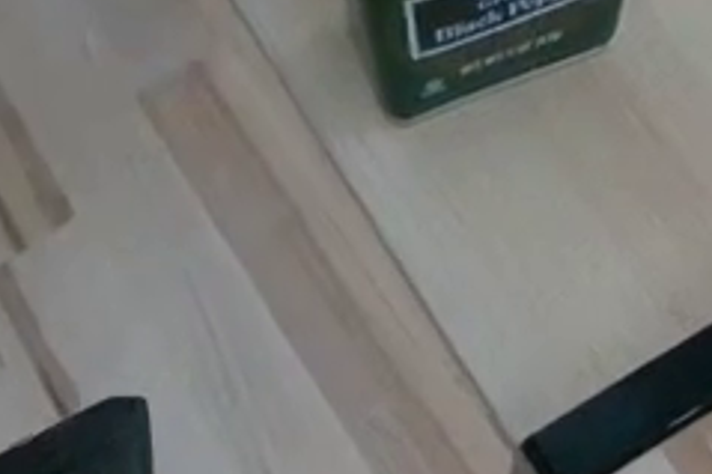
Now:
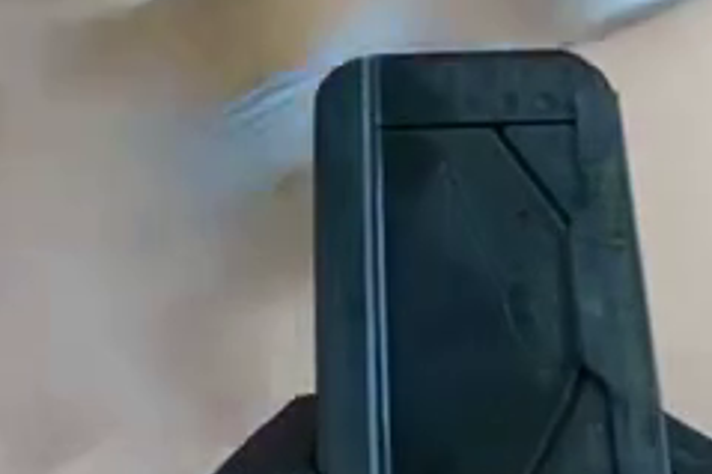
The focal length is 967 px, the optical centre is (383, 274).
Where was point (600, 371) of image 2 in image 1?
moved
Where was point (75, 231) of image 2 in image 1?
[70, 8]
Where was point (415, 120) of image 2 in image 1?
moved
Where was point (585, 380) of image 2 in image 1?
moved
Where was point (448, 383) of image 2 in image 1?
out of view
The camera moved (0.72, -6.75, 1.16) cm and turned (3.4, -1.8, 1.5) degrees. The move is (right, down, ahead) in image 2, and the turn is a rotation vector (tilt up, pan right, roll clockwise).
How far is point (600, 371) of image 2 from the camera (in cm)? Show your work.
Match in image 1: it moved, so can't triangulate
Depth by eye ≈ 8.5 cm
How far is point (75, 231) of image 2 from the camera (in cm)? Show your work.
Match in image 1: (70, 8)
Lens distortion: small
With the camera's turn undone = (70, 8) rotated by (-3.4, 1.8, -1.5) degrees = (101, 79)
Disparity in y = 79 - 231 = -152 px
Pixels from centre = 79 - 274 = -195 px
Depth = (focal length · move down - pixels from centre · move ahead) / disparity = (967 · (-6.75) - (-195) · 1.16) / (-152) = (-6527.25 - (-226.2)) / (-152) = -6301.05 / (-152) = 41.5 cm
